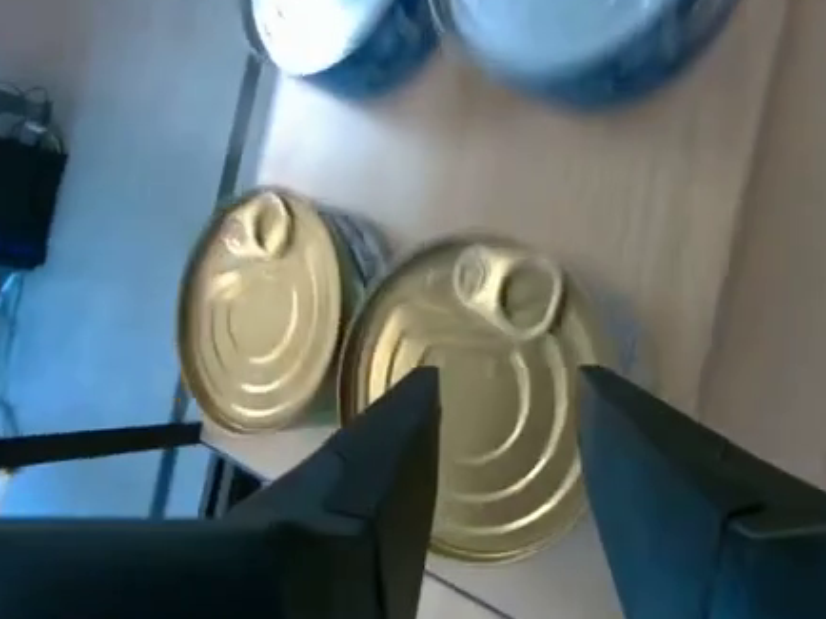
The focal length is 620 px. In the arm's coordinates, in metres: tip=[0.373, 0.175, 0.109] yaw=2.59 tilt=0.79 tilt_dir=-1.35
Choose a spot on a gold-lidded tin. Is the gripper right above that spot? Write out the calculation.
Gold-lidded tin: pixel (478, 311)
Where the gripper would land: (694, 400)
Error right in the picture: about -0.032 m
Error up in the picture: about 0.022 m
Picture right, in the arm's axes = (cos(yaw), sin(yaw)) = (cos(2.59), sin(2.59)) = (-0.852, 0.524)
Picture up, in the arm's axes = (-sin(yaw), cos(yaw)) = (-0.524, -0.852)
Move = error right * picture right + error up * picture up = -0.032 * (-0.852, 0.524) + 0.022 * (-0.524, -0.852) = (0.016, -0.036) m
New position = tip + move = (0.373, 0.175) + (0.016, -0.036) = (0.389, 0.139) m
Distance to move = sqrt(0.016^2 + (-0.036)^2) = 0.039 m
Lined up (within 0.02 m)? 0.039 >= 0.02, so no
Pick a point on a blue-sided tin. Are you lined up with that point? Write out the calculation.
Blue-sided tin: pixel (583, 18)
Where the gripper would land: (694, 400)
Error right in the picture: about 0.001 m
Error up in the picture: about 0.094 m
Picture right, in the arm's axes = (cos(yaw), sin(yaw)) = (cos(2.59), sin(2.59)) = (-0.852, 0.524)
Picture up, in the arm's axes = (-sin(yaw), cos(yaw)) = (-0.524, -0.852)
Move = error right * picture right + error up * picture up = 0.001 * (-0.852, 0.524) + 0.094 * (-0.524, -0.852) = (-0.050, -0.080) m
New position = tip + move = (0.373, 0.175) + (-0.050, -0.080) = (0.323, 0.095) m
Distance to move = sqrt((-0.050)^2 + (-0.080)^2) = 0.094 m
Lined up (within 0.02 m)? 0.094 >= 0.02, so no
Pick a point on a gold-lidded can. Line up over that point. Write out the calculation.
Gold-lidded can: pixel (288, 261)
Where the gripper would land: (694, 400)
Error right in the picture: about -0.103 m
Error up in the picture: about 0.046 m
Picture right, in the arm's axes = (cos(yaw), sin(yaw)) = (cos(2.59), sin(2.59)) = (-0.852, 0.524)
Picture up, in the arm's axes = (-sin(yaw), cos(yaw)) = (-0.524, -0.852)
Move = error right * picture right + error up * picture up = -0.103 * (-0.852, 0.524) + 0.046 * (-0.524, -0.852) = (0.064, -0.093) m
New position = tip + move = (0.373, 0.175) + (0.064, -0.093) = (0.437, 0.082) m
Distance to move = sqrt(0.064^2 + (-0.093)^2) = 0.113 m
Lined up already (within 0.02 m)? 0.113 >= 0.02, so no
